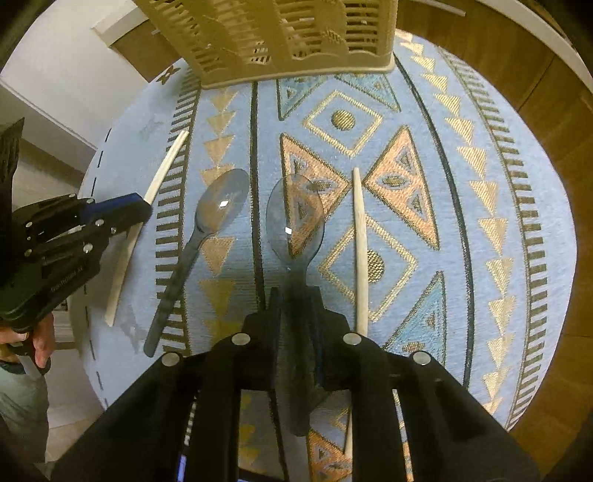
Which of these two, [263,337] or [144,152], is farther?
[144,152]

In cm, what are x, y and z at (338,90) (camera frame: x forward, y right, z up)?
(15.1, 3.4, 12.1)

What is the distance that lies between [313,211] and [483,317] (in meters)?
0.135

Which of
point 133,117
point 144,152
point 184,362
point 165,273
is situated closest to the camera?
point 184,362

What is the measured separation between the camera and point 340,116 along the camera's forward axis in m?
0.147

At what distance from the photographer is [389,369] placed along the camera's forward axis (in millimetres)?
61

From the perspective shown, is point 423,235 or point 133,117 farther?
point 133,117

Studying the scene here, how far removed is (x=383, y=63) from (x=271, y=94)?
0.100 m

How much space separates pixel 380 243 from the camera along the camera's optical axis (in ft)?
0.422

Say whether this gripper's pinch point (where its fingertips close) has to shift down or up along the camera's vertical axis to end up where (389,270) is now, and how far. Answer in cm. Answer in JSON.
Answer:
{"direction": "up", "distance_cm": 1.9}

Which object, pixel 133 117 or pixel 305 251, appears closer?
pixel 305 251

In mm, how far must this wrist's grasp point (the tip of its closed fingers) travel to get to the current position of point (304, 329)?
17

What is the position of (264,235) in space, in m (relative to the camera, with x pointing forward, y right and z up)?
(0.144, -0.020, 0.004)

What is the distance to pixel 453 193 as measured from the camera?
0.123 metres

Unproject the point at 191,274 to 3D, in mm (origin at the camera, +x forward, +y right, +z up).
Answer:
(150, -75, -23)

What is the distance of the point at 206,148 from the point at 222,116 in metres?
0.034

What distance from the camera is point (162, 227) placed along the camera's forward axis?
16.2 centimetres

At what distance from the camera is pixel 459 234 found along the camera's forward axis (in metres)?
0.119

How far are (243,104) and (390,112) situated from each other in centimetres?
12.1

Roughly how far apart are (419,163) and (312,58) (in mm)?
120

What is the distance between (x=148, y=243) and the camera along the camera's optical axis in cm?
16.4

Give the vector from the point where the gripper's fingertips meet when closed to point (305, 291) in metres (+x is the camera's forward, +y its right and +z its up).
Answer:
(0.005, 0.005, 0.007)

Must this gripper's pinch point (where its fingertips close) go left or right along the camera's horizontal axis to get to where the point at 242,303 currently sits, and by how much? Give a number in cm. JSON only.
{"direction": "left", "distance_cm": 3.5}

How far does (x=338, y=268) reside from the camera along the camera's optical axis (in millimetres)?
132

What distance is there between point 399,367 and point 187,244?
6.01 inches

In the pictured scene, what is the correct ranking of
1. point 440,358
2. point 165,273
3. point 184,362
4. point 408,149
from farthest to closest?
point 165,273 → point 408,149 → point 440,358 → point 184,362

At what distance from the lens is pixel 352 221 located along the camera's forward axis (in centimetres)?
13.4
